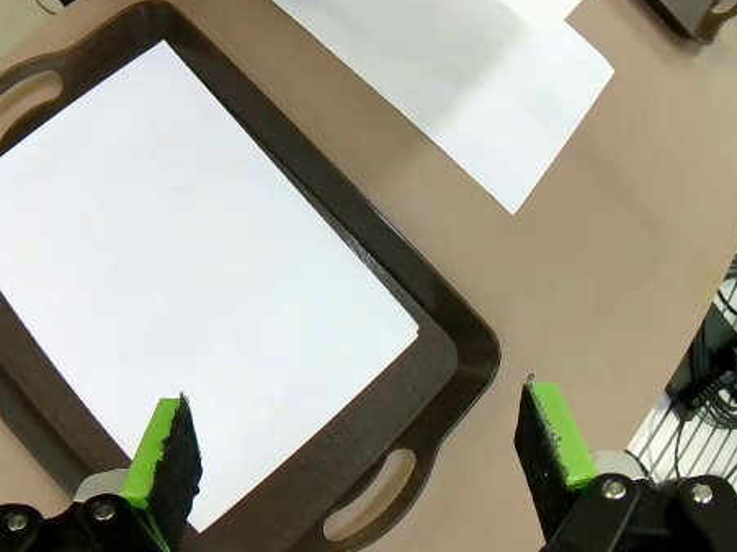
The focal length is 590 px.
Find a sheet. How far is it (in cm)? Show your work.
Position in the image: (165, 265)
Opposite edges: (65, 376), (286, 180)
Apparent size = √((286 - 65)² + (376 - 180)²) = 295 px
True size ≈ 21.3 cm
Distance = focal length · true size / apparent size = 590 · 21.3 / 295 = 42.6 cm
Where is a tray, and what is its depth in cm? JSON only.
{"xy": [267, 546], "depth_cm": 37.3}
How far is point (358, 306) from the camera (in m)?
0.424
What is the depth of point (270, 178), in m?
0.431
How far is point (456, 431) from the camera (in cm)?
42.4
